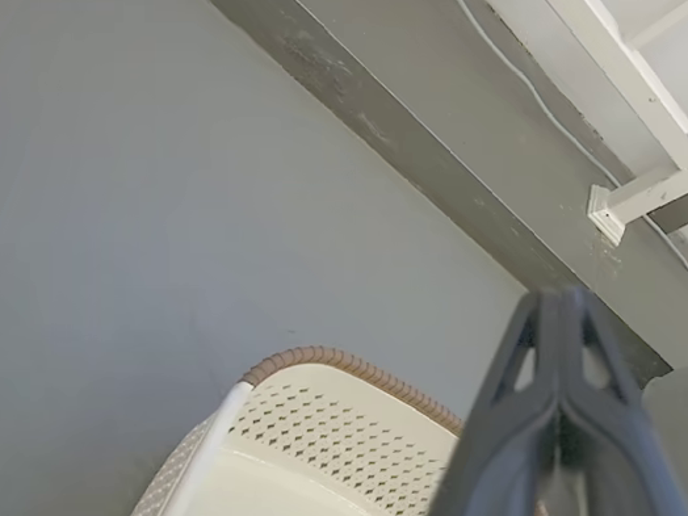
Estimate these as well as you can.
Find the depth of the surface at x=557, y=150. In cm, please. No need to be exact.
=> Approximately 87 cm.
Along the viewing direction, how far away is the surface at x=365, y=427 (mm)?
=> Approximately 499 mm.
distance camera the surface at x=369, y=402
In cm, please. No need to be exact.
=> Approximately 47 cm.
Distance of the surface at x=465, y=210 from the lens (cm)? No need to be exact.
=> Approximately 76 cm.
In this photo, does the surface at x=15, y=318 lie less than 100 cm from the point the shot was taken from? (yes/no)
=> Yes.
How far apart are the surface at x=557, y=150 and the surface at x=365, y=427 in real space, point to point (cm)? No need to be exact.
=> Approximately 55 cm.
